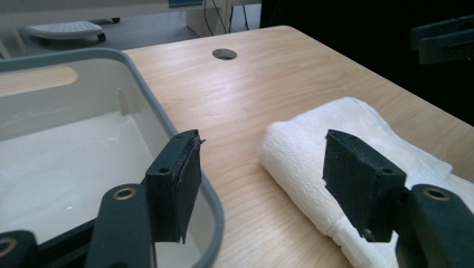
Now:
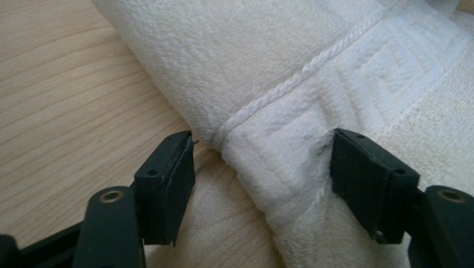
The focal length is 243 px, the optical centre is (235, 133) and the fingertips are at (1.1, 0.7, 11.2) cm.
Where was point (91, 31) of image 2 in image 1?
[247, 166]
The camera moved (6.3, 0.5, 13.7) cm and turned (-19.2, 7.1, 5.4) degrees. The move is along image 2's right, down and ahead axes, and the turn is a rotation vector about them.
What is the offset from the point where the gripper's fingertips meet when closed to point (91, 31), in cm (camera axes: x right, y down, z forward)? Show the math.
In image 1: (247, 166)
Lens distortion: small
With the camera's turn undone = (247, 166) rotated by (19.2, -7.1, -5.4) degrees = (216, 84)
Shift in x = 216 - 91 = 125 px
Pixels from centre = 216 - 235 = -19 px
Depth = (focal length * move right - pixels from centre * move ahead) / shift = (243 * 6.3 - (-19) * 13.7) / 125 = (1530.9 - (-260.3)) / 125 = 1791.2 / 125 = 14.3 cm
Right of the camera ≈ -8.6 cm
Down from the camera ≈ -6.1 cm
From the fingertips = (right, down, depth) - fingertips = (-8.6, -6.1, 14.3) - (1.1, 0.7, 11.2) = (-9.7, -6.8, 3.1) cm
Would closing now pinch that exact spot? no
